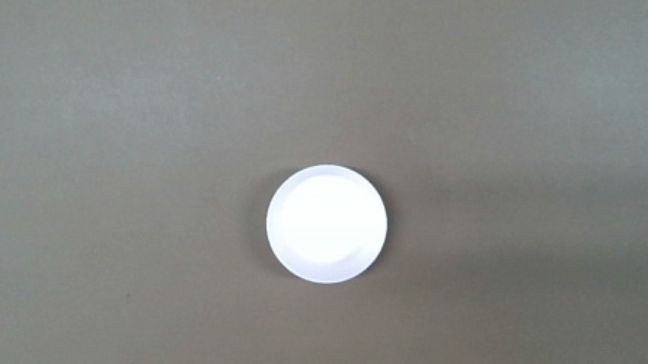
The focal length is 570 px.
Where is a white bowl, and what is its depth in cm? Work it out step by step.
Pixel: (326, 223)
Edges: (265, 224), (388, 224)
Apparent size = 388 - 265 = 123 px
Actual size ≈ 12.8 cm
Depth = focal length × actual size / apparent size = 570 × 12.8 / 123 = 59.3 cm
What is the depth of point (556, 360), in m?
0.61
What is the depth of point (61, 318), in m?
0.62
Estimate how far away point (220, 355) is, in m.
0.62
